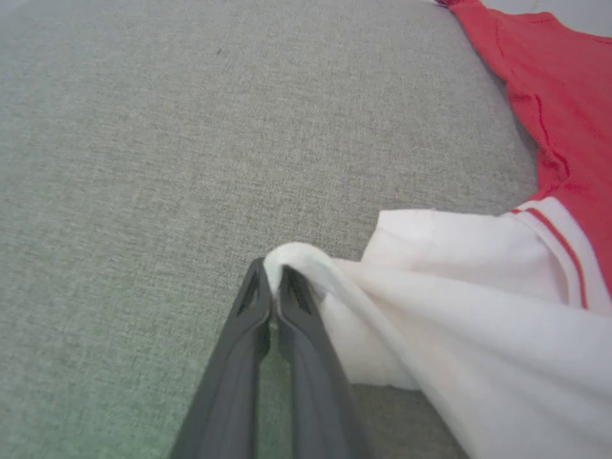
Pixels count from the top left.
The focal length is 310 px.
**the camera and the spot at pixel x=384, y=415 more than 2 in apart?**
Yes.

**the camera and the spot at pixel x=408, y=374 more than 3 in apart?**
Yes.

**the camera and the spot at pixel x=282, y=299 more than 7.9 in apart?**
No.

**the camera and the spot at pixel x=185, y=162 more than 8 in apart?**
No.

